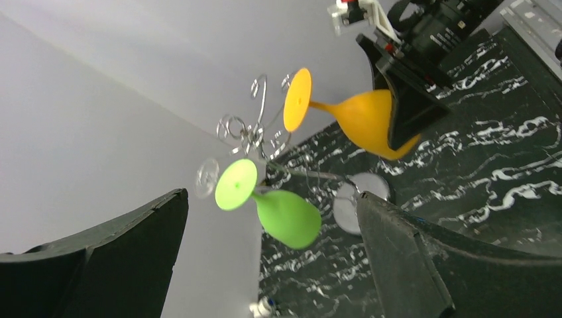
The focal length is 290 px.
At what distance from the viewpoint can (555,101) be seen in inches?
17.91

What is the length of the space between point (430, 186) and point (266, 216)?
33.1cm

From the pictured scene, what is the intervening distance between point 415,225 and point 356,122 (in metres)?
0.272

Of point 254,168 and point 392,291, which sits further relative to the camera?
point 254,168

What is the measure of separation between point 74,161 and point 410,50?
0.654 metres

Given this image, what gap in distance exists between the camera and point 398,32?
30.2 cm

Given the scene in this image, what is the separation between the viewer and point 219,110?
82.9 centimetres

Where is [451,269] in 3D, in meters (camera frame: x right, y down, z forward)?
(0.043, 0.026, 0.069)

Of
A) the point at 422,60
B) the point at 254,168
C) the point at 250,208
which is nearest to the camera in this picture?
the point at 422,60

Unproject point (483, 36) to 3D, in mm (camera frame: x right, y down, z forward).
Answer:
(441, -265, 600)

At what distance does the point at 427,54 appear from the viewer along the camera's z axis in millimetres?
301

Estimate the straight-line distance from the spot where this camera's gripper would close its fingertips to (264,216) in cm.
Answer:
28.8

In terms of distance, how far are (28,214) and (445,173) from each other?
76.8 centimetres

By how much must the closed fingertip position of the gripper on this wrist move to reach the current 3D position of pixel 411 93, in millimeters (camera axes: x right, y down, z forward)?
(145, -90, 150)

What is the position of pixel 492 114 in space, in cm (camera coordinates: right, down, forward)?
(39.5, -8.5, 51.5)

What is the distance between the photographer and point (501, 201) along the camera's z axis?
0.447m

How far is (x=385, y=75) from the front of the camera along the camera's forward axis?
0.289 m

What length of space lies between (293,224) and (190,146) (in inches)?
19.84

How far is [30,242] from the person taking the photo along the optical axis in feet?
1.636

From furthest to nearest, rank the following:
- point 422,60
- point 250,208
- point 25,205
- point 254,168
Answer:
1. point 250,208
2. point 25,205
3. point 254,168
4. point 422,60

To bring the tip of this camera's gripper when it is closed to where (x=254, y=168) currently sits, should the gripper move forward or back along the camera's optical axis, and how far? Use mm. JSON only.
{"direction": "forward", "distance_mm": 242}

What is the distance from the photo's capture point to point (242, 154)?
3.198ft

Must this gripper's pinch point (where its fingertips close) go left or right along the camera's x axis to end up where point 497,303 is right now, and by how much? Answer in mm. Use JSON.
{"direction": "right", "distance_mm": 47}

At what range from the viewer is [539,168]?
430 mm

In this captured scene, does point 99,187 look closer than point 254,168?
No

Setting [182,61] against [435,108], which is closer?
[435,108]

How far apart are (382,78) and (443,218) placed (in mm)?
287
